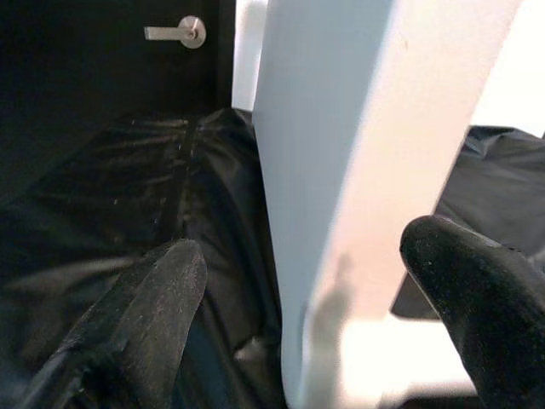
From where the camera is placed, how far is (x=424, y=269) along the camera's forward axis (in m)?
0.093

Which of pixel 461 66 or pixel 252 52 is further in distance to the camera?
pixel 252 52

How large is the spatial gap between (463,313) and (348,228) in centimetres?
7.4

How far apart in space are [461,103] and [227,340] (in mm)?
172

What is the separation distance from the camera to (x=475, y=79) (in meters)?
0.121

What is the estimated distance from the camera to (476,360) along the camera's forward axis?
0.232 ft

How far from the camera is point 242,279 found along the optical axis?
0.256 m

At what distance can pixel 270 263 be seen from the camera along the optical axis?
0.901 feet

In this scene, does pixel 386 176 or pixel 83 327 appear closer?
pixel 83 327

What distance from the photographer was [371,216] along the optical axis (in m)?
0.146

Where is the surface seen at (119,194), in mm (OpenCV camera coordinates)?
(-163, -9, 349)

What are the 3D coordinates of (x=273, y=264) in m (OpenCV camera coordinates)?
(-0.004, 0.048, 0.274)

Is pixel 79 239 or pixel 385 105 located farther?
pixel 79 239

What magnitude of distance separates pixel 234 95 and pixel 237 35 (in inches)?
4.61

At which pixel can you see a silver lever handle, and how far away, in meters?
[176,31], 0.745 meters

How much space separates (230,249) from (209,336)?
0.091 metres

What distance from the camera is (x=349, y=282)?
6.37 inches

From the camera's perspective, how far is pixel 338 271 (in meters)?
0.157
